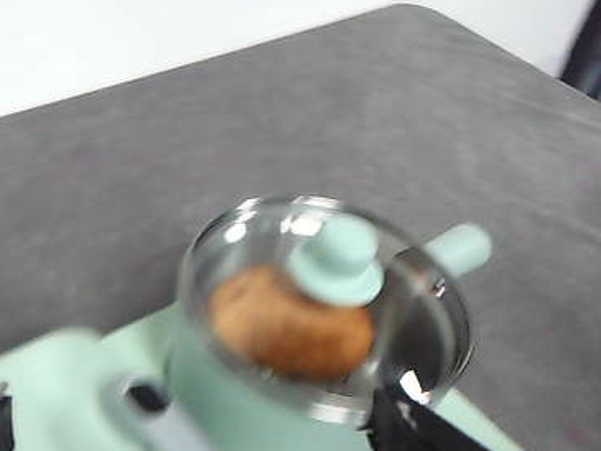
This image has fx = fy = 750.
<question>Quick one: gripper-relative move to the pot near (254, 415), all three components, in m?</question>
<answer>right by 0.03, down by 0.15 and forward by 0.22</answer>
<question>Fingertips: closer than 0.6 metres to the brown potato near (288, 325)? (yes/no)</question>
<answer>yes</answer>
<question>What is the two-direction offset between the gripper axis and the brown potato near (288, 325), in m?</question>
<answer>right by 0.05 and down by 0.12</answer>
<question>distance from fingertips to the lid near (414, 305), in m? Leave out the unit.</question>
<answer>0.36</answer>
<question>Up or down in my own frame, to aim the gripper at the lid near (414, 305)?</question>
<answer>down</answer>
